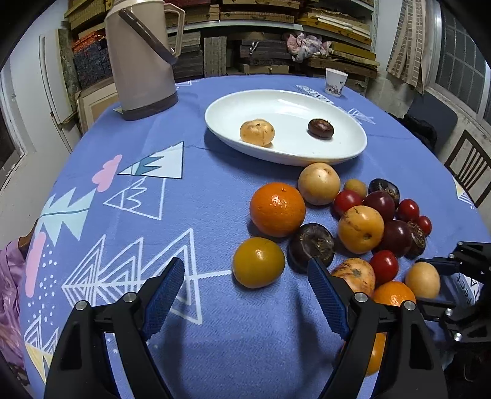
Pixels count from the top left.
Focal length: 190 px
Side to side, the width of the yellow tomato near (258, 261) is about 39 mm.
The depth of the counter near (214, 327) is 119 mm.
